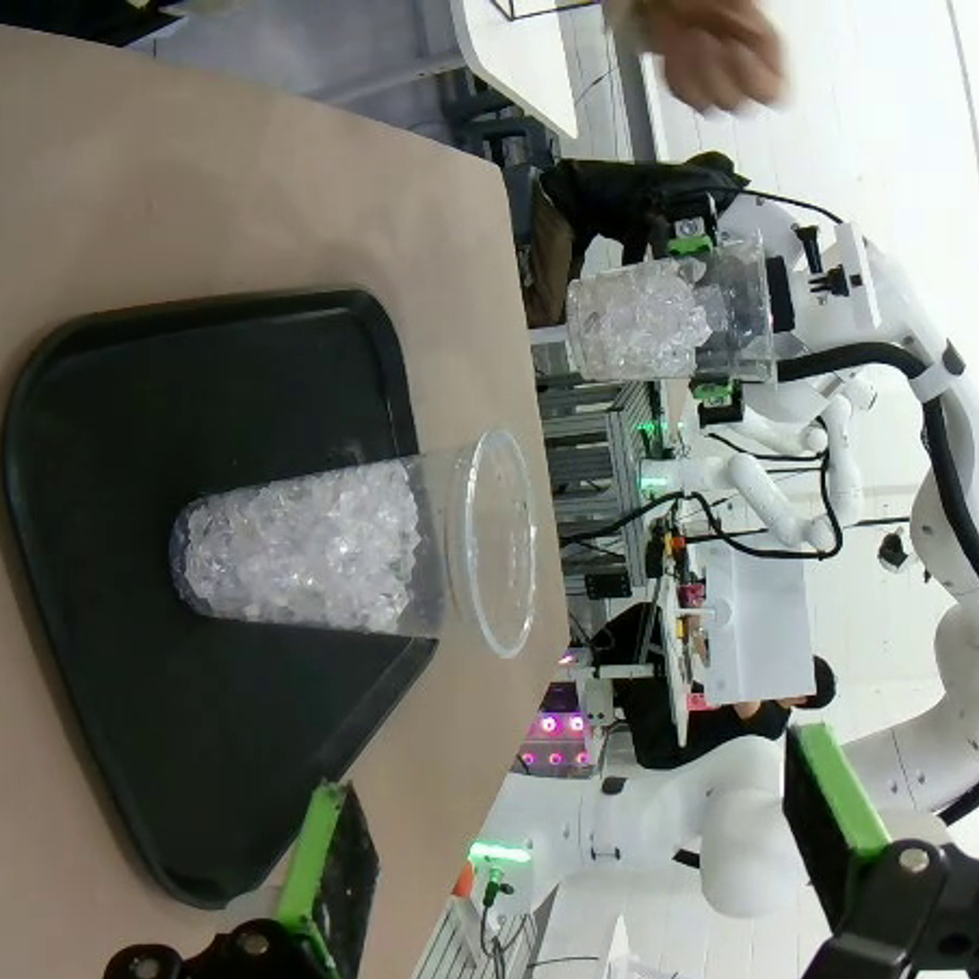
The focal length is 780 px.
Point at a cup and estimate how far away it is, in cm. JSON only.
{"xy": [414, 542], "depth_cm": 28.3}
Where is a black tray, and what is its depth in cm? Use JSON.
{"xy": [150, 410], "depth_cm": 31.0}
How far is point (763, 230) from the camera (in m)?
0.51
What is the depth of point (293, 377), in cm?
42.4
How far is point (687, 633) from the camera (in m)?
2.82
